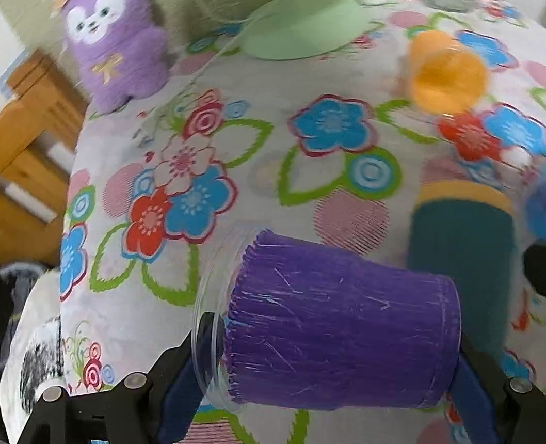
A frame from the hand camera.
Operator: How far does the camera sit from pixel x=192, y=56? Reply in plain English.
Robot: It's 41.2 centimeters away.
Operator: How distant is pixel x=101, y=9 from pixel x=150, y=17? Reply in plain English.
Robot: Roughly 7.3 centimeters.
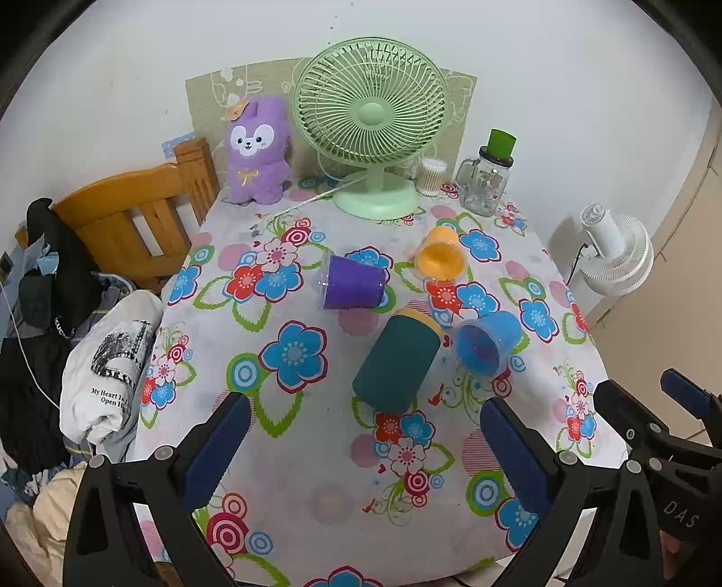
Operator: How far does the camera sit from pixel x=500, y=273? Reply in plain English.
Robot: It's 43.8 centimeters away.
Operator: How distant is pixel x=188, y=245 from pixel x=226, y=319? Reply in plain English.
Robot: Roughly 46.6 centimeters.
